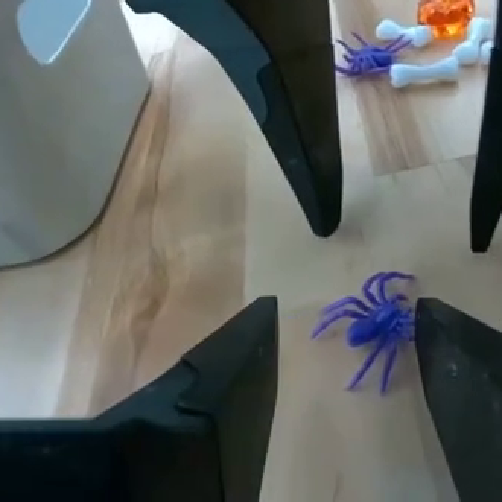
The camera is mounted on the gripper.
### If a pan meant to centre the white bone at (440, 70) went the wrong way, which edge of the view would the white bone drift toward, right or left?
Right

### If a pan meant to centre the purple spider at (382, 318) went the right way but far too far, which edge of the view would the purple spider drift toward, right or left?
Left

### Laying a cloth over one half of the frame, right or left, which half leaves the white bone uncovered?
Left

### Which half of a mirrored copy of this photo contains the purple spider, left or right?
Left

